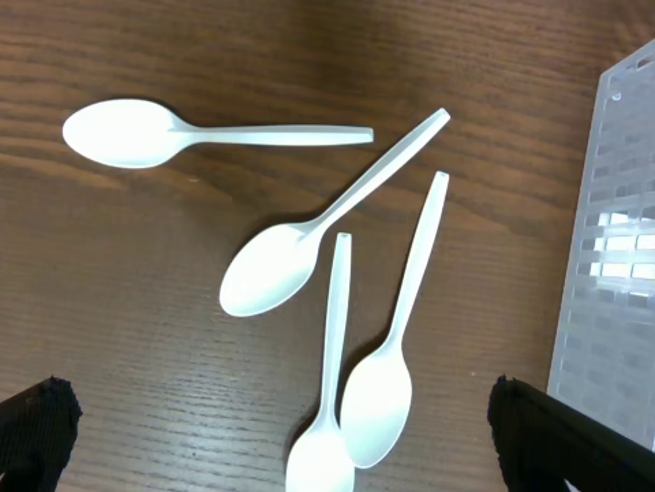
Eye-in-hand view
distance, fingertips to the adjacent spoon seen at (377, 398) = 169 millimetres
